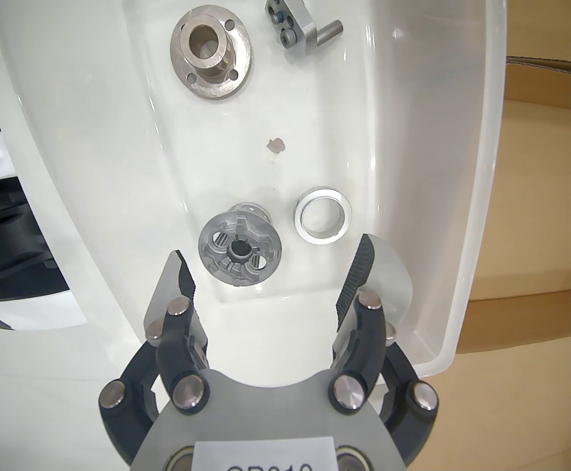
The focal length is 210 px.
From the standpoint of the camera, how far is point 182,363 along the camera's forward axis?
0.066 m

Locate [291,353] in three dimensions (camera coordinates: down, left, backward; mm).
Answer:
(144, -13, -263)

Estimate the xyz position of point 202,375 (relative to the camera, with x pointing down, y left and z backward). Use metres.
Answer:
(0.041, 0.023, -0.063)

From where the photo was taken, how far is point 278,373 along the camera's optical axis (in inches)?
10.92

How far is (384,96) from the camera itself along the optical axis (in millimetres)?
155

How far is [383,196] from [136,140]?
0.704ft

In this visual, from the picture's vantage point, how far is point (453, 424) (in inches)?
7.84

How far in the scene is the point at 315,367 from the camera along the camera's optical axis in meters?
0.273

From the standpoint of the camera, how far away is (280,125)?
6.60 inches

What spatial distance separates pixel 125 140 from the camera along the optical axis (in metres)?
0.169

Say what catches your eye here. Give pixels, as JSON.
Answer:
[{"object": "clear plastic bin", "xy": [486, 179]}, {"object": "metal ring", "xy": [322, 214]}, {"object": "slotted metal hub", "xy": [239, 249]}]

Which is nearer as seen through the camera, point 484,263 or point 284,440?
point 284,440

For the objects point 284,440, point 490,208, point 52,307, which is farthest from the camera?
point 52,307

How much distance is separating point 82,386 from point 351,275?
4.900 feet

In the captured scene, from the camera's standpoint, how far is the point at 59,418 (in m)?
1.011

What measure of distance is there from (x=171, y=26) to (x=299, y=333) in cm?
30.5

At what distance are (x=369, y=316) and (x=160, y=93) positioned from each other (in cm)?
20.4

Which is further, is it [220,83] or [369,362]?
[220,83]
